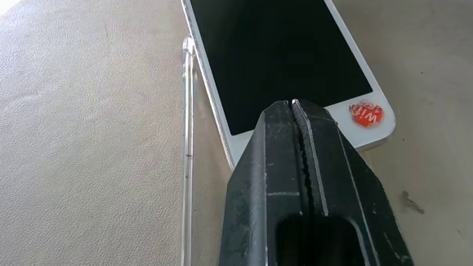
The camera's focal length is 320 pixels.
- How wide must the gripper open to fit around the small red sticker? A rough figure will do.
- about 11 millimetres
